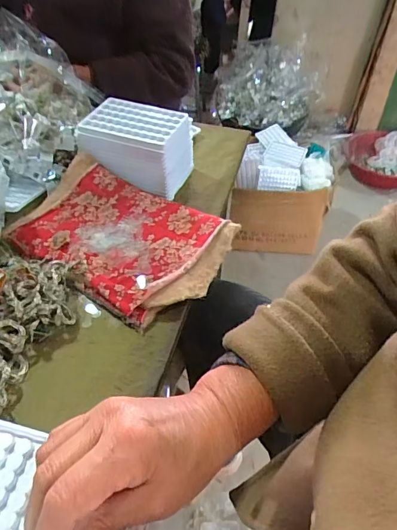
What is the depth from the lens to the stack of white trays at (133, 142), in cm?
55.2
